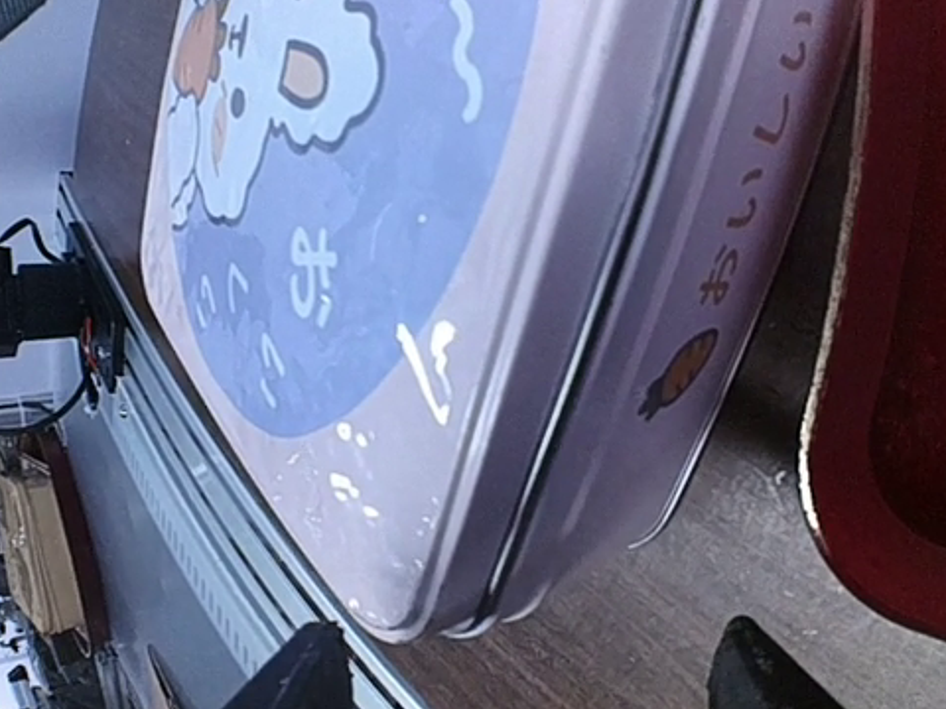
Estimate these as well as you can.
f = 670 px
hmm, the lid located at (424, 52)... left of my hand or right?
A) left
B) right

A)

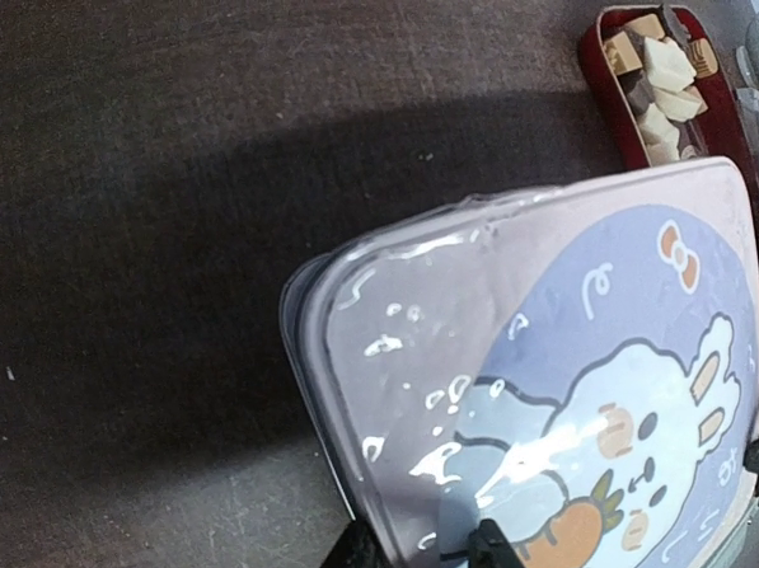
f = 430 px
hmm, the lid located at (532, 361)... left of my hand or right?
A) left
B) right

B)

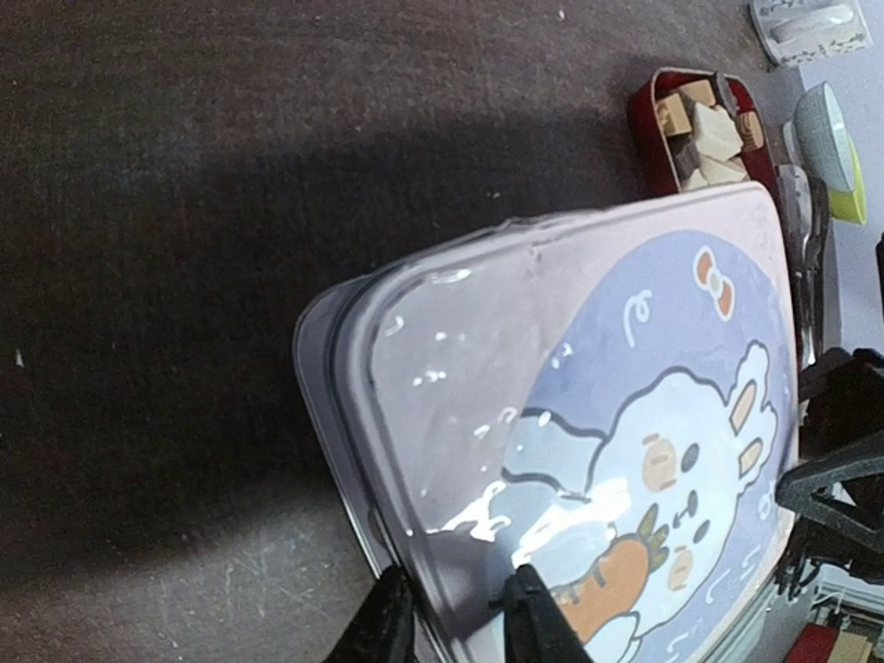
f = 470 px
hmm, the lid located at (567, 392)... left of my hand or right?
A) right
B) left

A)

